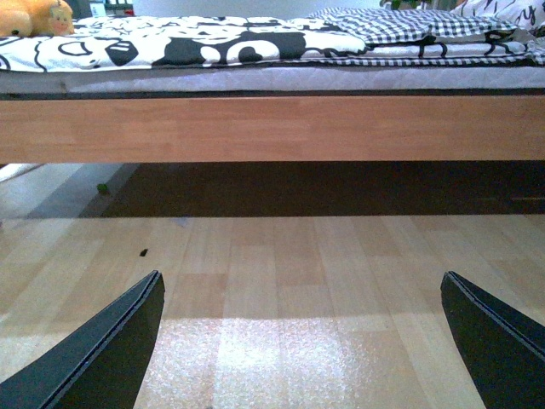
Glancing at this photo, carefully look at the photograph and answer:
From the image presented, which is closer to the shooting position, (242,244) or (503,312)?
(503,312)

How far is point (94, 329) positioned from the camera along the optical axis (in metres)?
0.075

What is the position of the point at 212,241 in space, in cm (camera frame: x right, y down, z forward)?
(-17.8, 9.8, 100.4)

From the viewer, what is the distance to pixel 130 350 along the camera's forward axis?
0.082 m

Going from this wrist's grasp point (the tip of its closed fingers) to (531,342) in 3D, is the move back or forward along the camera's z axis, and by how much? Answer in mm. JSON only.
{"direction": "back", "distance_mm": 30}

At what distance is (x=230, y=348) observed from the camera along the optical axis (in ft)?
2.252

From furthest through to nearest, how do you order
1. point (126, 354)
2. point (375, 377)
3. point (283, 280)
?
1. point (283, 280)
2. point (375, 377)
3. point (126, 354)

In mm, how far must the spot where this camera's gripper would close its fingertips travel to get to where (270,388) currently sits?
587

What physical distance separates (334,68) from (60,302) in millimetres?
852

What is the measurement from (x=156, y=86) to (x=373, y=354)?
29.84 inches

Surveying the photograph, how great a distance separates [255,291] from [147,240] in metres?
0.385

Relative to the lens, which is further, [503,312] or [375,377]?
[375,377]

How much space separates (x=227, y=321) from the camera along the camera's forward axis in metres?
0.751

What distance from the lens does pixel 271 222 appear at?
1.081 meters

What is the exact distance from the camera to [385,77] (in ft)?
2.645

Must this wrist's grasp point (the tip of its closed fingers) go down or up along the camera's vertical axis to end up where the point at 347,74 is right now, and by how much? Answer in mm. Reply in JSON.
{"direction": "up", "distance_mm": 340}

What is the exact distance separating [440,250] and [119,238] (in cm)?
94.1

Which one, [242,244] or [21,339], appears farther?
[242,244]

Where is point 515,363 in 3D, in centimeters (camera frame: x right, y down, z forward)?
(5.4, 3.4, 7.5)

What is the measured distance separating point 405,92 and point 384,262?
17.46 inches

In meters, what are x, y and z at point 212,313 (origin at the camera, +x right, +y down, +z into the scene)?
(-0.137, 0.241, 0.772)

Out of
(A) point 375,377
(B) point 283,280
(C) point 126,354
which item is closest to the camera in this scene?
(C) point 126,354

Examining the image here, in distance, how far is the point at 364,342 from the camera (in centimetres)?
69.5

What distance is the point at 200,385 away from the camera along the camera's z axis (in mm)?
608

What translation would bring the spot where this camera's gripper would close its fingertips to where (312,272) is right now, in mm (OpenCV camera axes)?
(98, 145, 791)

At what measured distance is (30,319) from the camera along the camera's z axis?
753mm

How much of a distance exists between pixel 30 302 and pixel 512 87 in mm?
1276
